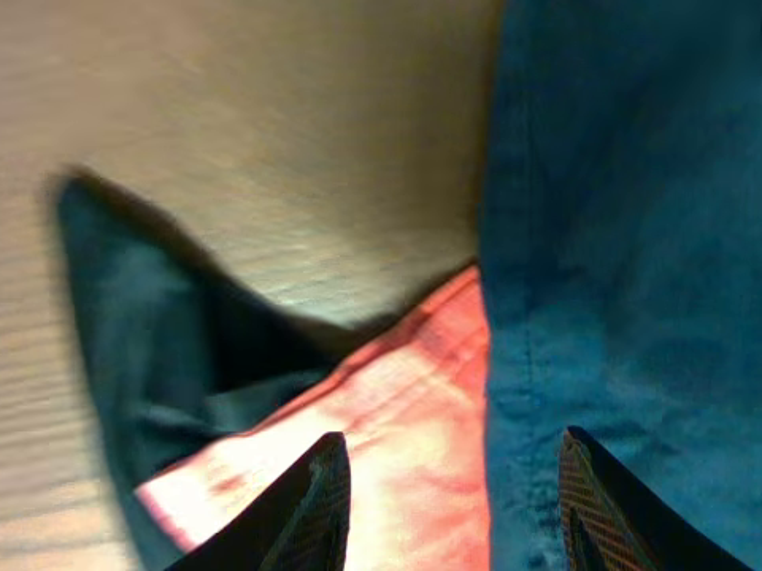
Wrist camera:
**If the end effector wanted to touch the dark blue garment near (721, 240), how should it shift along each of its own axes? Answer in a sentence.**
In the end effector's own frame, reaching the dark blue garment near (721, 240) takes a move of 7.3 cm to the right, 2.4 cm up and 6.0 cm forward.

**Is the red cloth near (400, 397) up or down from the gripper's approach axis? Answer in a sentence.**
To aim directly at the red cloth near (400, 397), the end effector must shift, in its own frame, down.

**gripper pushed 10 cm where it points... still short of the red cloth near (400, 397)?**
no

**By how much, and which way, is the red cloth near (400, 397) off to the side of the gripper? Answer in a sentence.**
The left-right offset of the red cloth near (400, 397) with respect to the end effector is 1.7 cm to the left.

